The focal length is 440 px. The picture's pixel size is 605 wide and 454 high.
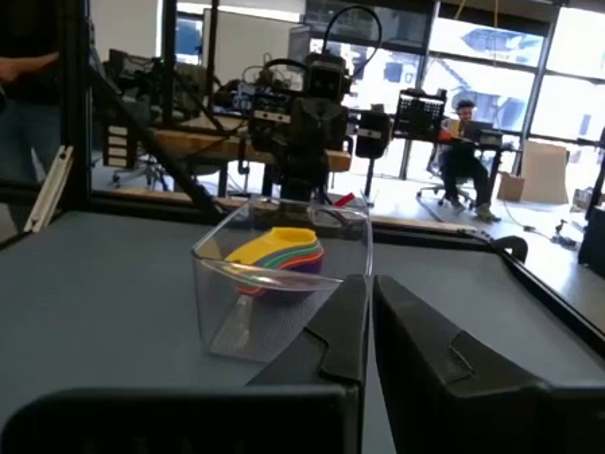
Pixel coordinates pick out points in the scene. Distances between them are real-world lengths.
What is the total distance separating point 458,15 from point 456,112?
0.940 m

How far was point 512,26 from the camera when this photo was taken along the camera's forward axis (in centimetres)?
419.2

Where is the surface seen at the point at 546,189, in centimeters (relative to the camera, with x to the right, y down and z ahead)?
(261.2, -40.3, 447.5)

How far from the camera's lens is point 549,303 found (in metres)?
0.565

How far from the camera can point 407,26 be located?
4.222 meters

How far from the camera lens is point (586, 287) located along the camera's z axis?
2.836m

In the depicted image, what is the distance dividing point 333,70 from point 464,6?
14.374 feet

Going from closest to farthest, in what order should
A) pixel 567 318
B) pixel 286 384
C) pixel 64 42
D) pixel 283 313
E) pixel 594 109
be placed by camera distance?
pixel 286 384 < pixel 283 313 < pixel 567 318 < pixel 64 42 < pixel 594 109

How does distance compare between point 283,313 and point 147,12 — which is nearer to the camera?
point 283,313

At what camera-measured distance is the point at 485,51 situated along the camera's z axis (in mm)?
4271

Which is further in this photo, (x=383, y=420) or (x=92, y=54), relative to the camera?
(x=92, y=54)

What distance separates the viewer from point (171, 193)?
83.7cm

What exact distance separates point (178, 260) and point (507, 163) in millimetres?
4647

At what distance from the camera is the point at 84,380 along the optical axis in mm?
342

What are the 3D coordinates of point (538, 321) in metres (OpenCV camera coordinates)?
(0.293, 0.117, 0.519)

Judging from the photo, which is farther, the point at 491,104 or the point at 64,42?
the point at 491,104

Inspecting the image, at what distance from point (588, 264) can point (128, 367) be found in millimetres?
3646

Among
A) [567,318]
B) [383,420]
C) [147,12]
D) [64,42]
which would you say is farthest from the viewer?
[147,12]

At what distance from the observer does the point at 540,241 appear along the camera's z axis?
3751mm

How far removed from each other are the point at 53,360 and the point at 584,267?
3.718m

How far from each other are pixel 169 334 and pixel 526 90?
4862mm

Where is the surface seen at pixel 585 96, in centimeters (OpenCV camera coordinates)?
(293.1, -135.4, 428.4)

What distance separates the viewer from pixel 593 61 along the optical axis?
419.5cm
